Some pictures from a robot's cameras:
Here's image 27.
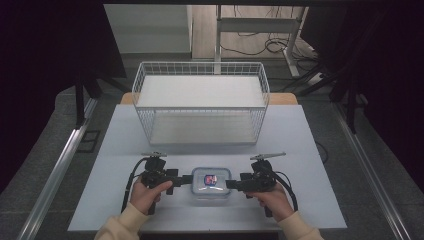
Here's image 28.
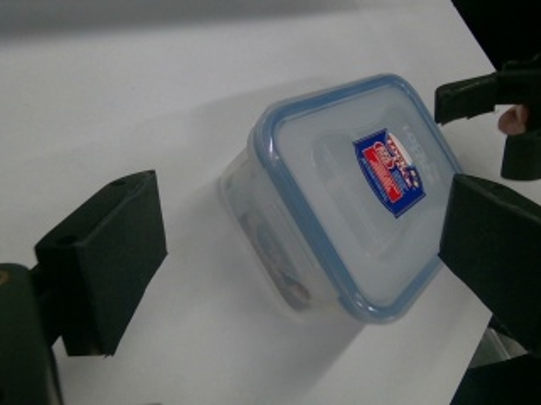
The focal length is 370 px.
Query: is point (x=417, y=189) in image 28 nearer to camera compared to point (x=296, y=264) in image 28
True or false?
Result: False
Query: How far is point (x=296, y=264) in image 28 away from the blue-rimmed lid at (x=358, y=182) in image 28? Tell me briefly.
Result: Around 4 centimetres, point to point.
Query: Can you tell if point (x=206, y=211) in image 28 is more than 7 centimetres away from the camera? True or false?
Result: True
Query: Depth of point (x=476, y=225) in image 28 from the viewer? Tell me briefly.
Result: The camera is 9 centimetres from point (x=476, y=225) in image 28.
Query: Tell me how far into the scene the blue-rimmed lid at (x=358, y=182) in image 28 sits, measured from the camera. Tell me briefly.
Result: 14 centimetres from the camera.
